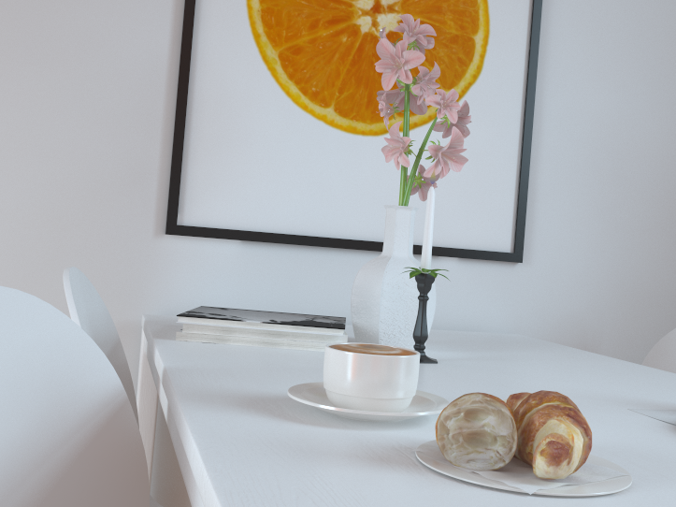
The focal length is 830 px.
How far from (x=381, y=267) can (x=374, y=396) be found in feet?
1.99

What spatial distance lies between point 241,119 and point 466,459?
121 cm

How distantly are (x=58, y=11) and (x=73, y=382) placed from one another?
0.98 metres

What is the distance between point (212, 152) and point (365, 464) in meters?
1.17

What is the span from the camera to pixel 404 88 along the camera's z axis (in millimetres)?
1466

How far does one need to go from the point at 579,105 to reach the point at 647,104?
186 millimetres

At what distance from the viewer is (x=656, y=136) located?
1992 mm

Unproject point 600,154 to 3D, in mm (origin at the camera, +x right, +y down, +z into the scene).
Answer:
(624, -234, 1953)

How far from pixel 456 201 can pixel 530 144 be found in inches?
8.8

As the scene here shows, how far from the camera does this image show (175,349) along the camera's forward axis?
118 centimetres

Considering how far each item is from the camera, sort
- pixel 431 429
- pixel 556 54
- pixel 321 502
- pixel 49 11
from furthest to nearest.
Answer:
1. pixel 556 54
2. pixel 49 11
3. pixel 431 429
4. pixel 321 502

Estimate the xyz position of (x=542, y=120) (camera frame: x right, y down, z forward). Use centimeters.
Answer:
(48, -31, 191)

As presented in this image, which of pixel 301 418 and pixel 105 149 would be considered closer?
pixel 301 418

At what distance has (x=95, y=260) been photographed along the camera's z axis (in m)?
1.66

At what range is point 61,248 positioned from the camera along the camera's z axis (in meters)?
1.64

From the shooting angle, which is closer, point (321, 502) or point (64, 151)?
point (321, 502)

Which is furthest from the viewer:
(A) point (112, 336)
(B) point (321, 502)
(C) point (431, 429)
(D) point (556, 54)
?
(D) point (556, 54)

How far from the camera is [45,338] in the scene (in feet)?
2.86

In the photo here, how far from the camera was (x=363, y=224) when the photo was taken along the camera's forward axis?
1.79 meters

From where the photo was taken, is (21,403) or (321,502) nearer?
(321,502)

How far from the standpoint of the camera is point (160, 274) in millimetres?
1690

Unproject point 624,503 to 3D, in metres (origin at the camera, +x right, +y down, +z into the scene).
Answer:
(0.20, 0.17, 0.57)

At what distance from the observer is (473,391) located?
1.01 metres
